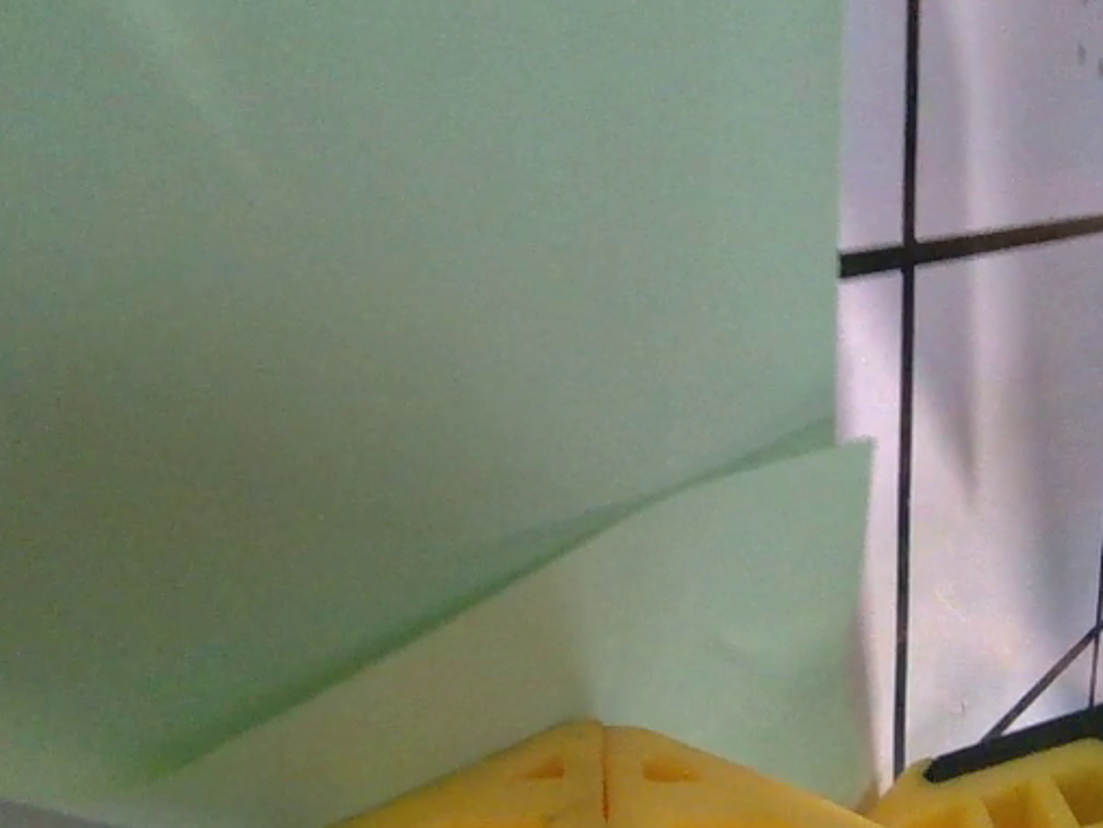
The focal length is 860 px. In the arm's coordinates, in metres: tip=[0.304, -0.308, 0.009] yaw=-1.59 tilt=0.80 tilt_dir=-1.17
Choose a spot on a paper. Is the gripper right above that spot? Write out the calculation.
Paper: pixel (368, 322)
Going straight down, the gripper lands at: (581, 763)
Error right in the picture ≈ -0.025 m
Error up in the picture ≈ 0.048 m
Picture right, in the arm's axes = (cos(yaw), sin(yaw)) = (cos(-1.59), sin(-1.59)) = (-0.019, -1.000)
Picture up, in the arm's axes = (-sin(yaw), cos(yaw)) = (1.000, -0.019)
Move = error right · picture right + error up · picture up = -0.025 · (-0.019, -1.000) + 0.048 · (1.000, -0.019) = (0.048, 0.024) m
Goal = tip + move = (0.304, -0.308) + (0.048, 0.024) = (0.352, -0.284) m
Distance to move = √(0.048² + 0.024²) = 0.054 m
Lined up (within 0.02 m)? 0.054 ≥ 0.02, so no
